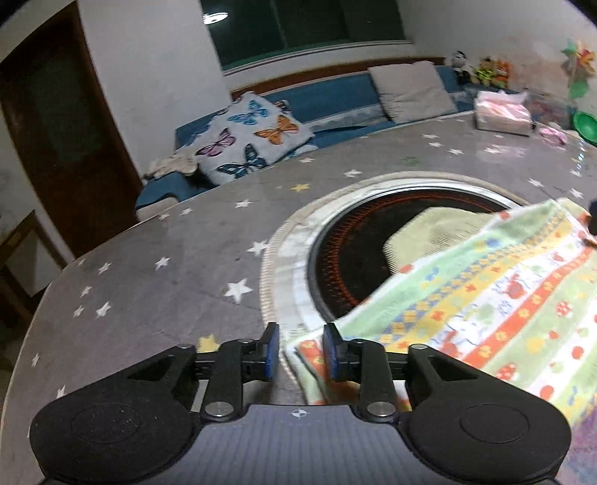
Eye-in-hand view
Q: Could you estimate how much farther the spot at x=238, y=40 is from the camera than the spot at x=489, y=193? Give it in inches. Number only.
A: 60.0
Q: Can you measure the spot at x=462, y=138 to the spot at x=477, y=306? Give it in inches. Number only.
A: 15.7
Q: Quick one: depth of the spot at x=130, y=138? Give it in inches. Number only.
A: 57.0
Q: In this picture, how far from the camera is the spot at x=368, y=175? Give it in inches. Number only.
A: 14.0
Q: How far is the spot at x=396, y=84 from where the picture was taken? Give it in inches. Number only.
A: 60.5
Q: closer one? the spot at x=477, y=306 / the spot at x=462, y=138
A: spot at x=477, y=306
